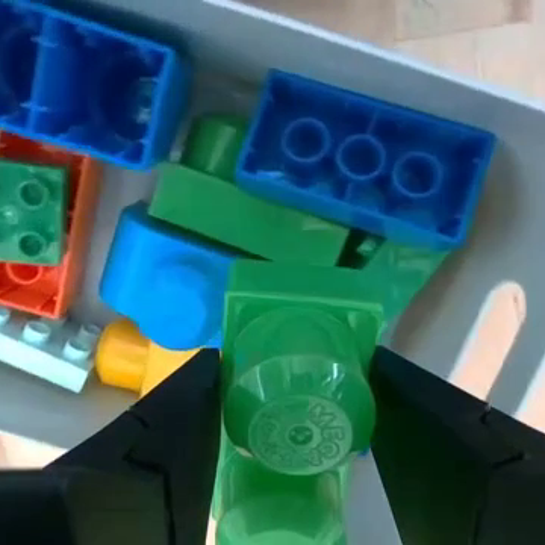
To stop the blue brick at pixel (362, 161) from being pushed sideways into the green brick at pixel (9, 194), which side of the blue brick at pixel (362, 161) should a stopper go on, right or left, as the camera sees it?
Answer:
left
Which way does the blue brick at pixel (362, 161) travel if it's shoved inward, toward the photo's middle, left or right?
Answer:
left
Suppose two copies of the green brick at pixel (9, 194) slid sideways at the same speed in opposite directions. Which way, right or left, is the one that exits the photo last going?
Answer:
right
